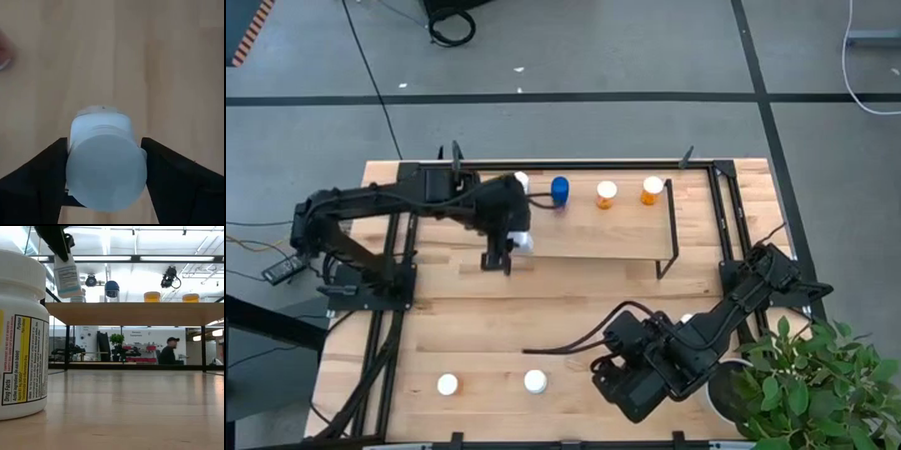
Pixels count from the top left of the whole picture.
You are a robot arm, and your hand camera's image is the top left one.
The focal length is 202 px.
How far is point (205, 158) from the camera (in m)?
0.32
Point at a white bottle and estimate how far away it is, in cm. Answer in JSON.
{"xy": [105, 165], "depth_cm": 8.9}
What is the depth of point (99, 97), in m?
0.20
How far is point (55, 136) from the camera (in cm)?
19.9
